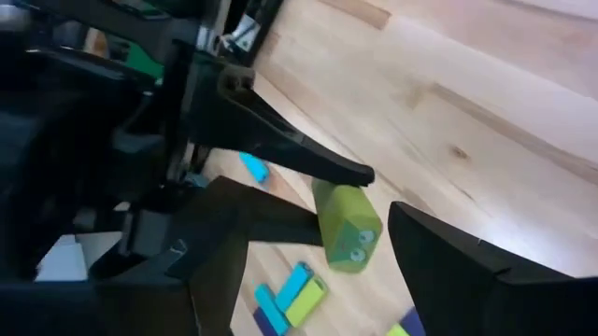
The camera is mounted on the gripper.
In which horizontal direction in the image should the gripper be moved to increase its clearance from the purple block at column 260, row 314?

right

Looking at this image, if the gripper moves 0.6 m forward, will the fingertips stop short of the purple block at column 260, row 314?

nope

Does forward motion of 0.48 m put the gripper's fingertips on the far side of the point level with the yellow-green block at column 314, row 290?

yep

